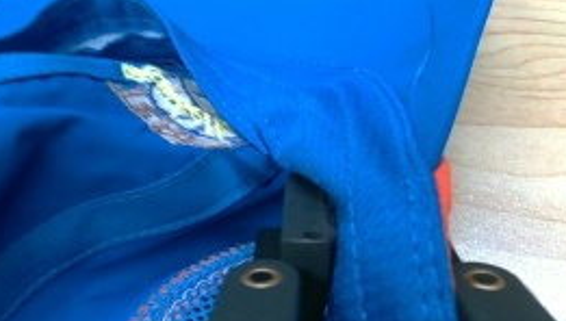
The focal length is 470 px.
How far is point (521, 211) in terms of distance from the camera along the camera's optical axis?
121 mm

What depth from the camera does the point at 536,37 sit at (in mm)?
153

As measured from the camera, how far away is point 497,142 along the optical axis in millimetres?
134

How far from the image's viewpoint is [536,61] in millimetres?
147

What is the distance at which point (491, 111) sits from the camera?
0.140m

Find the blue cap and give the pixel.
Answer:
(174,133)

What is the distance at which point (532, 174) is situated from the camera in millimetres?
127

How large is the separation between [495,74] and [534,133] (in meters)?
0.024

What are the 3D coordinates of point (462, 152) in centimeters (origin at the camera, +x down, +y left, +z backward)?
(-0.2, -5.2, -13.4)

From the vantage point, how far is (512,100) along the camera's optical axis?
0.141 m

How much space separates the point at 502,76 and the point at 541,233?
2.12 inches

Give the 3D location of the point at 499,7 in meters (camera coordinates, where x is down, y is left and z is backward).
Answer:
(-0.053, -0.076, -0.163)

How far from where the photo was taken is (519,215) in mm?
121
